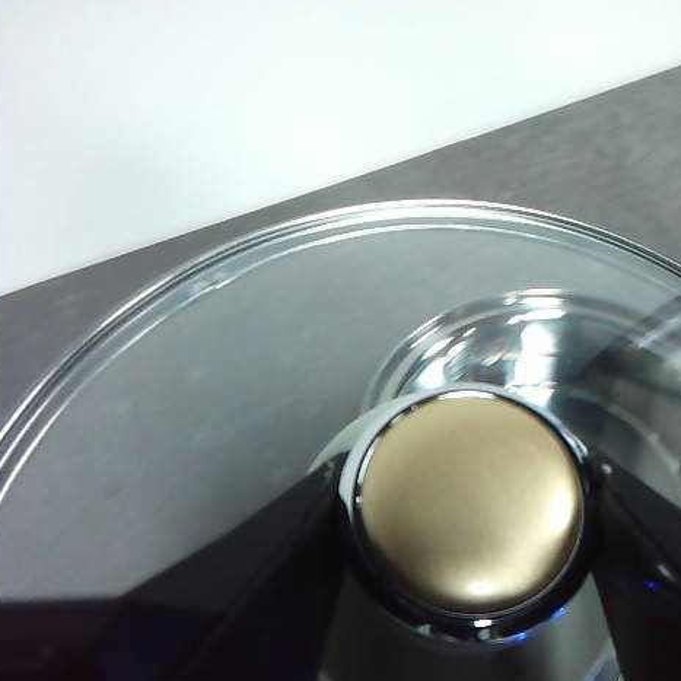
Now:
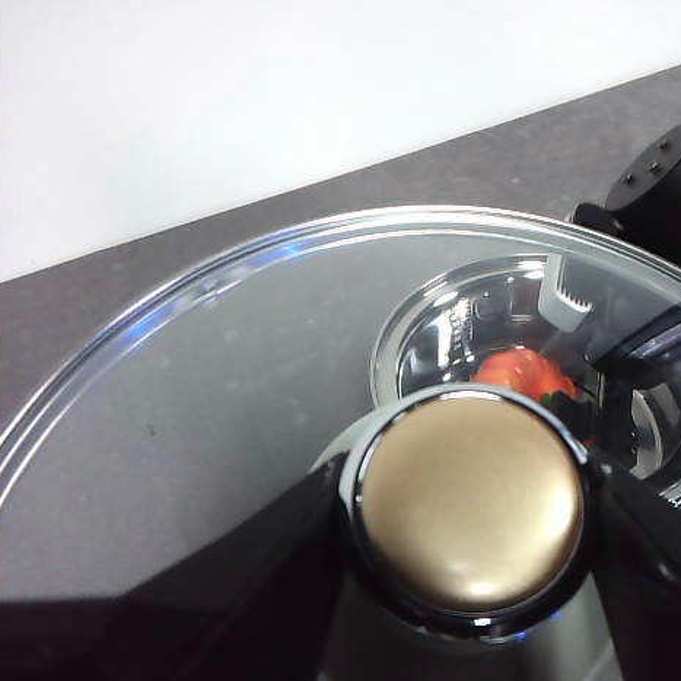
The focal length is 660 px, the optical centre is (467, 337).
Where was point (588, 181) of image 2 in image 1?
[583, 196]
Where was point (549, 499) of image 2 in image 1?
moved
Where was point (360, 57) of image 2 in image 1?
[335, 64]
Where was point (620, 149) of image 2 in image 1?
[615, 161]
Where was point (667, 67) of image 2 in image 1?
[659, 71]
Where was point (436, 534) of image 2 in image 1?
moved
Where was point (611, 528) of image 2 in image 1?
on the gripper
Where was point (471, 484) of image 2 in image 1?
moved
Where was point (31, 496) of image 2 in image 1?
out of view
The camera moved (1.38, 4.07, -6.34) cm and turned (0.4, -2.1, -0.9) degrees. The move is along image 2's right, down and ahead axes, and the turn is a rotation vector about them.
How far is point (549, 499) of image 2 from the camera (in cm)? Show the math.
In image 1: it moved, so can't triangulate
Depth ≈ 10.6 cm
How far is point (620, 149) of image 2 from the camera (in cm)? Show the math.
In image 1: (615, 161)
Lens distortion: small
Corrected for the turn = (615, 161) rotated by (-0.4, 2.1, 0.9) degrees = (643, 167)
Shift in x = 643 - 620 = 23 px
Pixels from centre = 643 - 467 = 176 px
Depth = (focal length · move right - pixels from centre · move ahead) / shift = (660 · 1.38 - 176 · (-6.34)) / 23 = (910.8 - (-1115.84)) / 23 = 2026.64 / 23 = 88.1 cm
